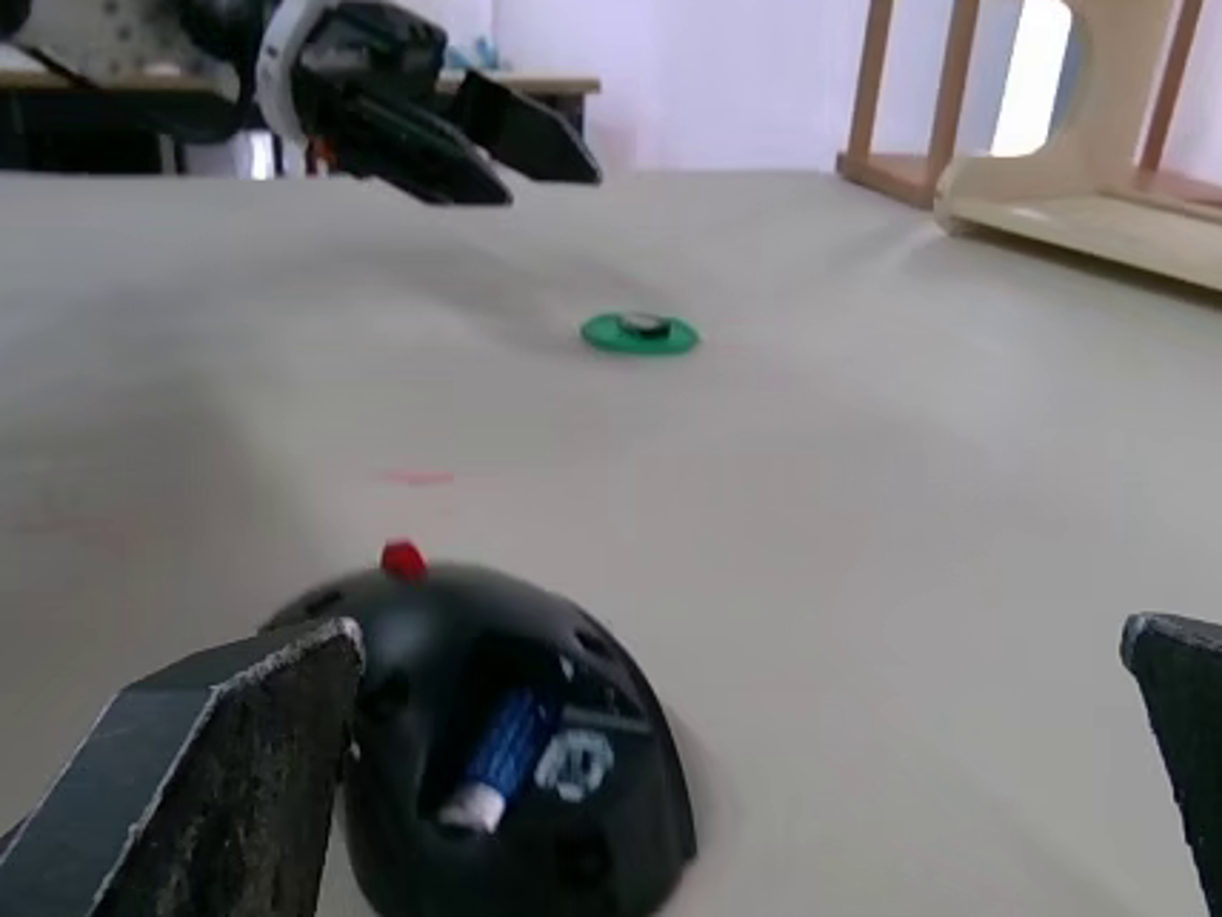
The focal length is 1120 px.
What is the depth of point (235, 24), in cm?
44.5
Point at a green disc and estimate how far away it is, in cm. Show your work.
Pixel: (658, 335)
Endpoints: (583, 328), (697, 339)
Apparent size = sqrt((697 - 583)^2 + (339 - 328)^2) = 115 px
Actual size: about 4.7 cm
Distance from the camera = focal length * actual size / apparent size = 1120 * 4.7 / 115 = 45.8 cm
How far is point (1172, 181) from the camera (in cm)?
86.2
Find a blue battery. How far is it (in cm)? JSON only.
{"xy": [526, 718], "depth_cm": 19.8}
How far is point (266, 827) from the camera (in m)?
0.079
